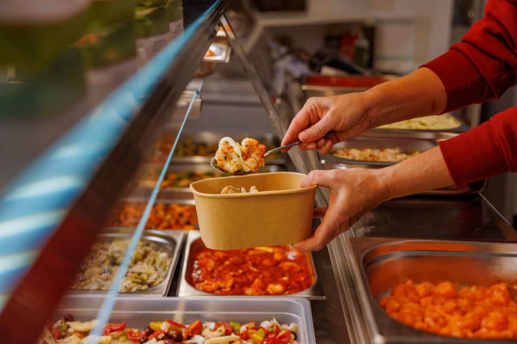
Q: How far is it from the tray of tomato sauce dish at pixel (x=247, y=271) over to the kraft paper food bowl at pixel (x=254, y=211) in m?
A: 0.45 metres.
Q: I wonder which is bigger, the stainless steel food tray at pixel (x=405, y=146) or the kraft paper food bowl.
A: The stainless steel food tray.
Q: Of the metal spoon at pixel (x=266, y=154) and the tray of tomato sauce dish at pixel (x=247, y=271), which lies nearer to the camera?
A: The metal spoon.
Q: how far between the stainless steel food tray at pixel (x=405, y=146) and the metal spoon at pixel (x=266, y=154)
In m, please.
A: 0.63 metres.
